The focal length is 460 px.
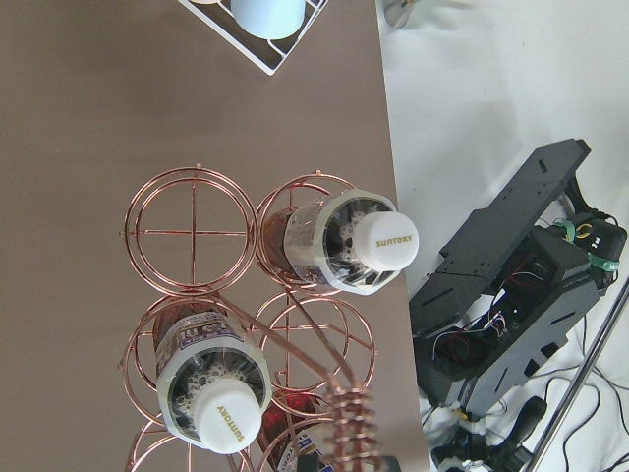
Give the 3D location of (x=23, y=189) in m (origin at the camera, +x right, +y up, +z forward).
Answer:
(-0.312, 0.053, 0.487)

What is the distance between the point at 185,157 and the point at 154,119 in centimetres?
5.4

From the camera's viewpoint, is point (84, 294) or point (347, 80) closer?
point (84, 294)

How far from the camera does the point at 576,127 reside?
3.740 ft

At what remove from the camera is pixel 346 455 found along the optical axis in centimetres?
25.1

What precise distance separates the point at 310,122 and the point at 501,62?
70.0 centimetres

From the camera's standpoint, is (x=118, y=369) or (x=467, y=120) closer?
(x=118, y=369)

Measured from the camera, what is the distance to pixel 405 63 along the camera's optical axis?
98.0 cm

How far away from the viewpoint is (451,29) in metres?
1.02

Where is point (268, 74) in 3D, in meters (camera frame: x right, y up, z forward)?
(-0.058, 0.206, 0.573)

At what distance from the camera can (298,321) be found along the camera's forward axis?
58.3 cm

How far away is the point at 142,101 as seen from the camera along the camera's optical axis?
52.5 cm

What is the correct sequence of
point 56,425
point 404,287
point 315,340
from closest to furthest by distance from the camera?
point 56,425 < point 315,340 < point 404,287

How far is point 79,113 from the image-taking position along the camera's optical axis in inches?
19.86

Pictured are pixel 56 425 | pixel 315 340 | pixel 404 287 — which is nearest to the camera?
pixel 56 425

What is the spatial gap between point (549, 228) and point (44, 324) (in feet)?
3.36

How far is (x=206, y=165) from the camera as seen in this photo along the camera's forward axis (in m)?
0.55

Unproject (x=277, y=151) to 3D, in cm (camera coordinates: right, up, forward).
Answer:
(-4.7, 10.9, 57.5)

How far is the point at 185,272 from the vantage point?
53.9 centimetres

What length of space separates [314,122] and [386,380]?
0.36 m

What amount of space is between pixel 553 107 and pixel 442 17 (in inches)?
14.26

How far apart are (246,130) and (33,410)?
39.2 cm

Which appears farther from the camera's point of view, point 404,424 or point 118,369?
point 404,424
